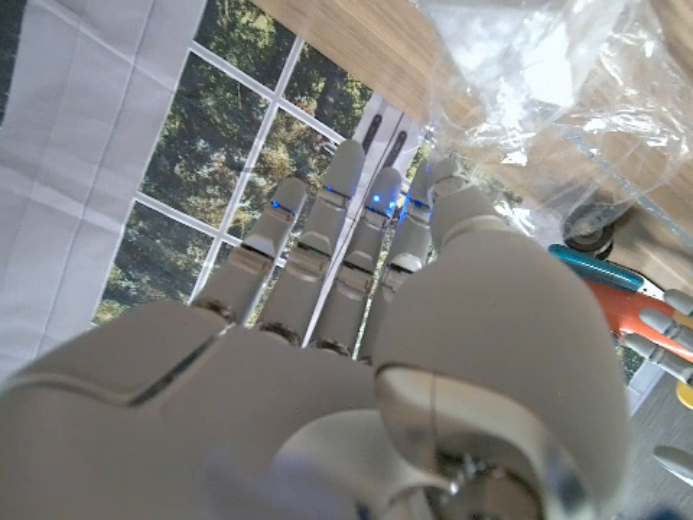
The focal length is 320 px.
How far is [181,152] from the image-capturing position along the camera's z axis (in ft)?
1.54

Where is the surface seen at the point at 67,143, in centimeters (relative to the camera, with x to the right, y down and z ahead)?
(-35.4, -13.6, 45.0)

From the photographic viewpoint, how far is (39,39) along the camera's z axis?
0.42 metres

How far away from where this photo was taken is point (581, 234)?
0.39m

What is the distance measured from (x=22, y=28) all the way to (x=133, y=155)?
152 millimetres

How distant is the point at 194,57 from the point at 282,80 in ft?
0.36

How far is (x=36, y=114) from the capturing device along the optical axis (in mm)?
439

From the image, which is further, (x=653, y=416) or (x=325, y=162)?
(x=653, y=416)

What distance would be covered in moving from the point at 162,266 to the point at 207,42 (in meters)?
0.29

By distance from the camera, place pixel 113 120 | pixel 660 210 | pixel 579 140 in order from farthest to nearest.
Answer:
pixel 113 120 > pixel 660 210 > pixel 579 140

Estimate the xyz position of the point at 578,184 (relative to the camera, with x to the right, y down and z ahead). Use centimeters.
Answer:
(27.3, -8.2, 35.8)

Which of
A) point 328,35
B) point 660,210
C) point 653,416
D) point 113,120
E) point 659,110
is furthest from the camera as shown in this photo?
point 653,416

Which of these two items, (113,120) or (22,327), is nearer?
(113,120)

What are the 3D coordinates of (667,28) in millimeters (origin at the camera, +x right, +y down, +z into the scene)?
(147, -98, 137)

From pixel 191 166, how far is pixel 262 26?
198 millimetres

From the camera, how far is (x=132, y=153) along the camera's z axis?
0.46 metres

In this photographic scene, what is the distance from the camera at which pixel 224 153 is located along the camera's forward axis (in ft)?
1.56

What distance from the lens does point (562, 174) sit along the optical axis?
1.181ft

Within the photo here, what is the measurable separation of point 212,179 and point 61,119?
0.592 ft

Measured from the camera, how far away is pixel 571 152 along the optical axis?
299 mm

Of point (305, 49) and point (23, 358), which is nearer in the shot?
point (305, 49)

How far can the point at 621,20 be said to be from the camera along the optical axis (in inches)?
5.78

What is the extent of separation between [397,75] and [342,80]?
12.1cm
